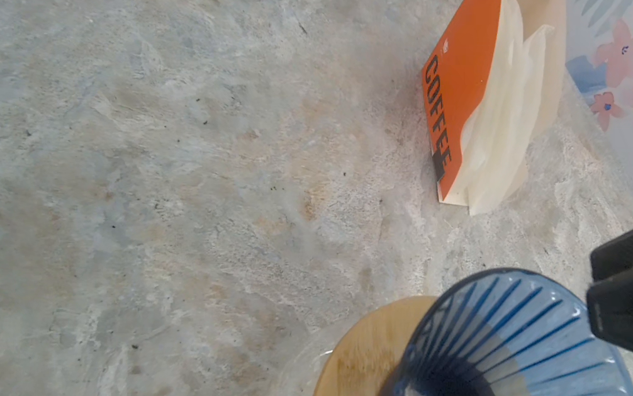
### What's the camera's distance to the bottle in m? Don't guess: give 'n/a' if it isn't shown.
n/a

### Where in the image do you see the orange box, and how far from the camera (in m)? Don't guess: give 'n/a' if it isn't shown.
(458, 84), 0.319 m

### Report the depth value at the surface at (153, 204). In m, please.
0.281 m

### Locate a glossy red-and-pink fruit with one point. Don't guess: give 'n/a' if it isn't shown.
n/a

### please estimate depth for the surface at (190, 284)
In m, please.
0.270 m

